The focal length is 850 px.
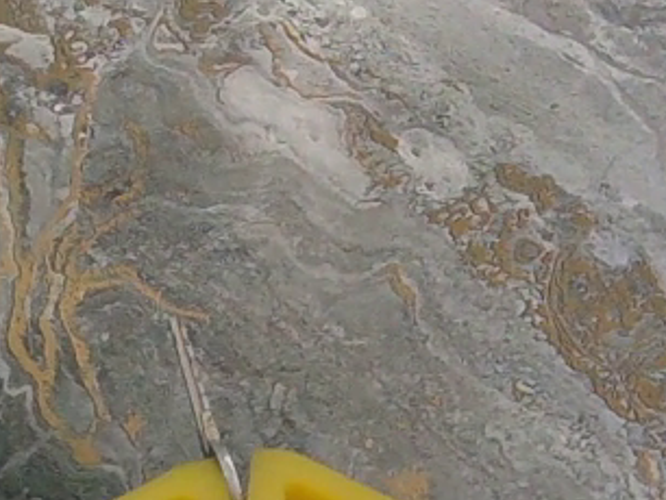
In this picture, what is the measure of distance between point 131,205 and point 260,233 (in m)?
0.027

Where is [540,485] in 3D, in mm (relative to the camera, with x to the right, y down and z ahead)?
(38, 44, 170)

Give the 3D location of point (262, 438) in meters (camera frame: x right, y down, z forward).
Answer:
(-0.014, 0.036, 0.166)

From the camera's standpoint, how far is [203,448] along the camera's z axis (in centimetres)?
15.7

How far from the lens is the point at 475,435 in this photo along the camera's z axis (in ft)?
0.559

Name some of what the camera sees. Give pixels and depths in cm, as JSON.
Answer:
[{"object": "key", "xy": [203, 422], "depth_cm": 16.3}]

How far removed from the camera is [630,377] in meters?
0.176

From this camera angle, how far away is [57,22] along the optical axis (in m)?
0.181

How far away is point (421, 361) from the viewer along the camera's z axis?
173mm

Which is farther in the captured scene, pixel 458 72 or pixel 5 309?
pixel 458 72

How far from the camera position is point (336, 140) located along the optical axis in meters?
0.182

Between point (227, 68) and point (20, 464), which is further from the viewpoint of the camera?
point (227, 68)

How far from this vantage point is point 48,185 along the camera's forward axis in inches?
6.80

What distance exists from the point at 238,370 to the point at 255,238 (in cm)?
2.7

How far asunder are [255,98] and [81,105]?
3.8 centimetres

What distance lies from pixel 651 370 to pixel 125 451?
104 millimetres

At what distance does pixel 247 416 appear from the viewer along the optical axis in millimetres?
167
